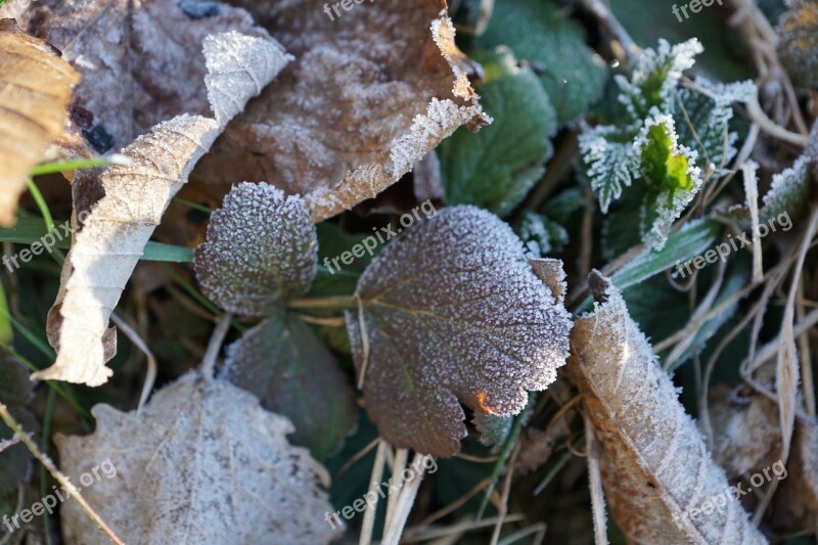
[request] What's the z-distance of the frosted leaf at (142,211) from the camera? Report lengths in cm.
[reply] About 16.4 centimetres from the camera.
